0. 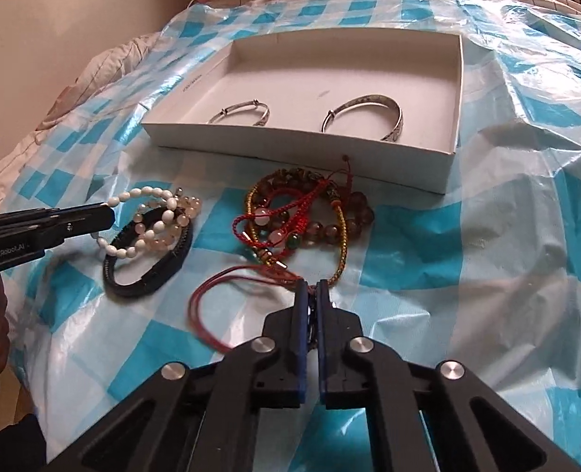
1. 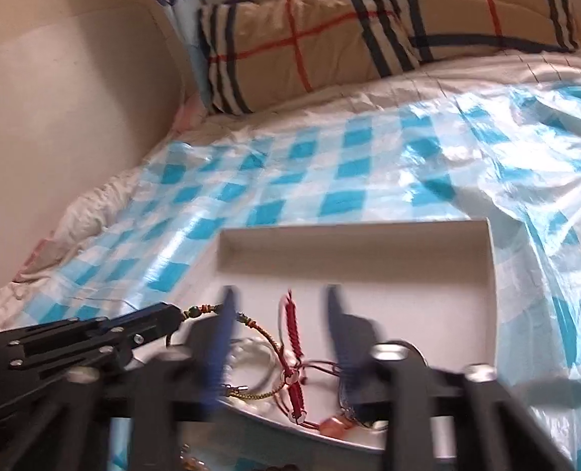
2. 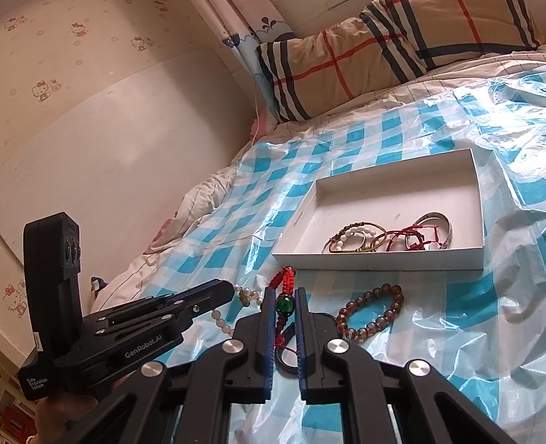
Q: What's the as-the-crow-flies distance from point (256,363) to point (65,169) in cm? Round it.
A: 96
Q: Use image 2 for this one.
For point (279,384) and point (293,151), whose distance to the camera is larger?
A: point (293,151)
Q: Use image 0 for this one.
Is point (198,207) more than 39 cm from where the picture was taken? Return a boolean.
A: False
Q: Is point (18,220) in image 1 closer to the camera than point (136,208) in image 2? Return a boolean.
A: True
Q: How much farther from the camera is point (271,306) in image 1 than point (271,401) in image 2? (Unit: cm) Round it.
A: 9
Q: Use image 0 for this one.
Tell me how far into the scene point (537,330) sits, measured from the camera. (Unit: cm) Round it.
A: 8
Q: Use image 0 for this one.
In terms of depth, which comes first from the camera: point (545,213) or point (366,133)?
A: point (545,213)
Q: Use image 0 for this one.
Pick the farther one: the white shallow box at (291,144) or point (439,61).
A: point (439,61)
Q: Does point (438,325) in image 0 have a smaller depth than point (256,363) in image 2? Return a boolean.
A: False
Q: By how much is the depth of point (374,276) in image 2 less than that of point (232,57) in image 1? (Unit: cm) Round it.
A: 51
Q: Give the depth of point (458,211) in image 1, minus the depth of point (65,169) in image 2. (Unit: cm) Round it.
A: -39
